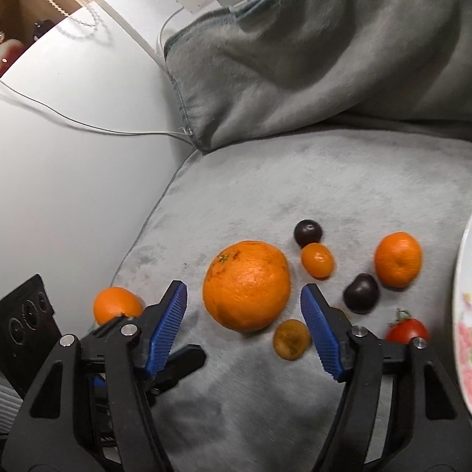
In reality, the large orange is 6.4 centimetres wide.
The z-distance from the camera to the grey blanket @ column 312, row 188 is 21.3 centimetres.
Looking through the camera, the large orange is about 14.3 centimetres away.
